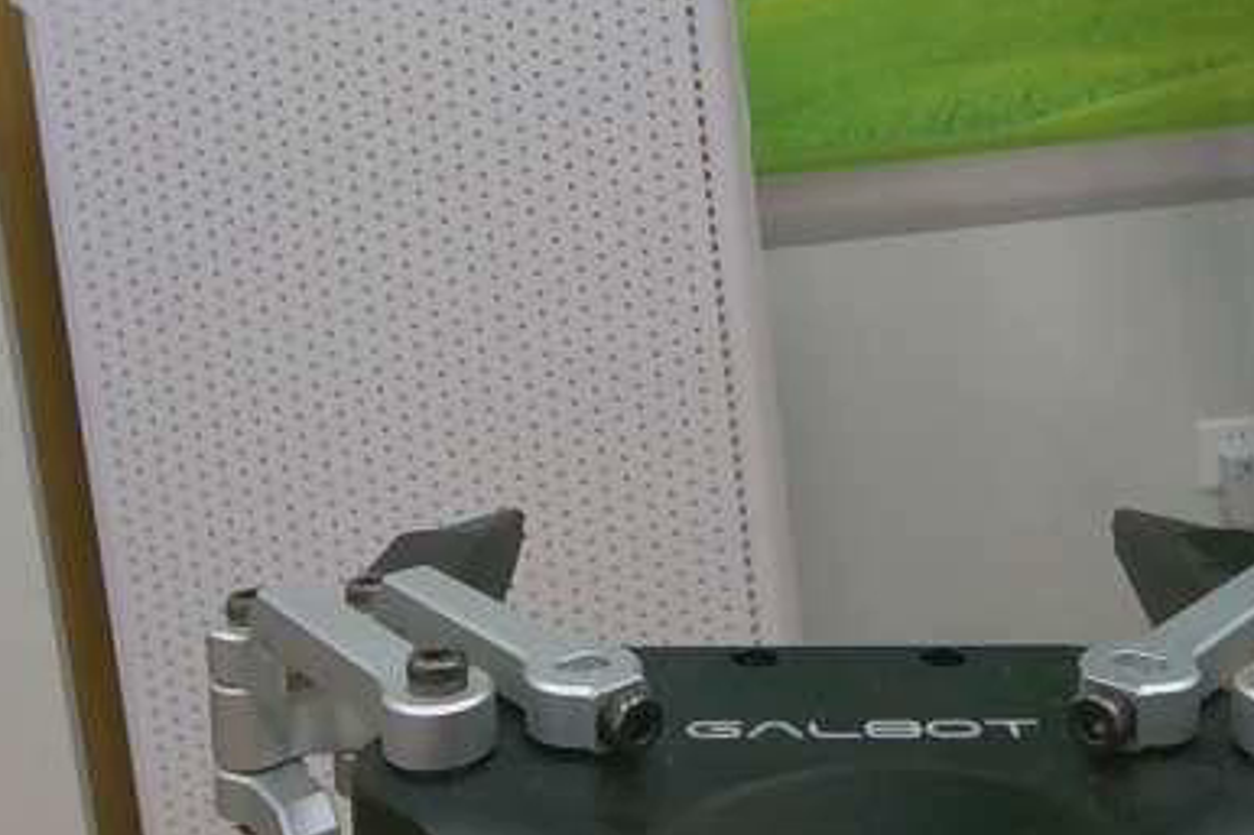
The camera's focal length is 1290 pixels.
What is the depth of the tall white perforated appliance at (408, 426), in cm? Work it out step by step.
Physical span ≈ 54.3 cm
Opposite edges: (92, 465), (770, 383)
Span in the image = √((770 − 92)² + (465 − 383)²) = 683 px
Distance from the camera = focal length × physical span / span in the image = 1290 × 54.3 / 683 = 102.6 cm
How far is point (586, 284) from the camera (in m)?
0.986
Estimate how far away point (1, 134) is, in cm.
104.3
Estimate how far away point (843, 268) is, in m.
1.503
